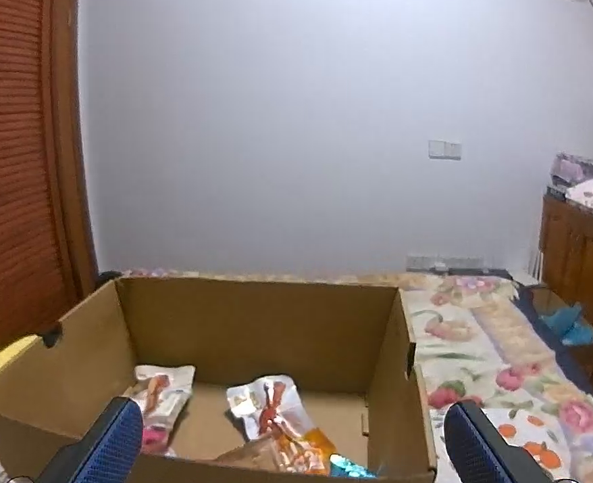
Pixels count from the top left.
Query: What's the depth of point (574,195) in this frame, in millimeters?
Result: Approximately 1549 mm.
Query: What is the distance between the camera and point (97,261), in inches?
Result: Depth: 92.0 in.
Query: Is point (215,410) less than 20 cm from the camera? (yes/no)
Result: No.
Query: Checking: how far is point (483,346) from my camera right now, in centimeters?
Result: Roughly 100.1 cm from the viewpoint.
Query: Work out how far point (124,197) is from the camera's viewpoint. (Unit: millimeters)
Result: The camera is 2209 mm from point (124,197).
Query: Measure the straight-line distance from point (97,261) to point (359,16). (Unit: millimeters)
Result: roughly 2013 mm
